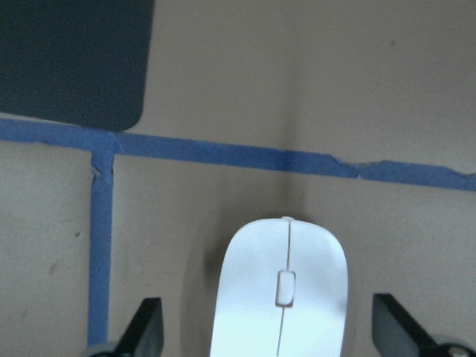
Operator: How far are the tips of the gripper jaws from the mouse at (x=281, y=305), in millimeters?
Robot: Looks like 15 mm.
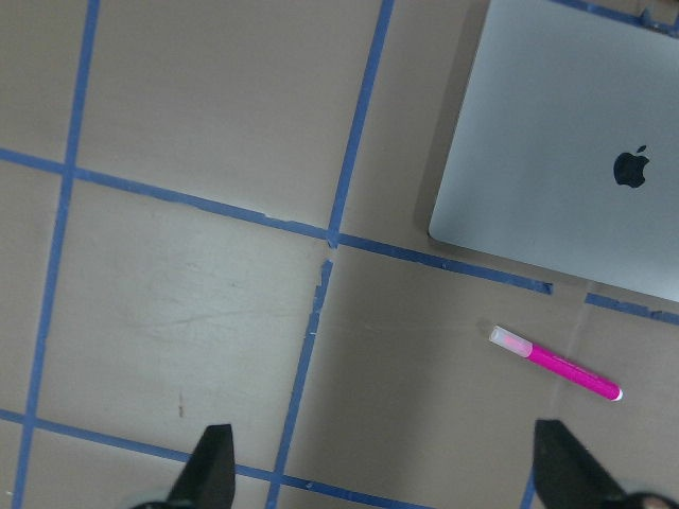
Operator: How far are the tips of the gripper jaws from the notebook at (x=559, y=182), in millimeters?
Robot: Looks like 341 mm.
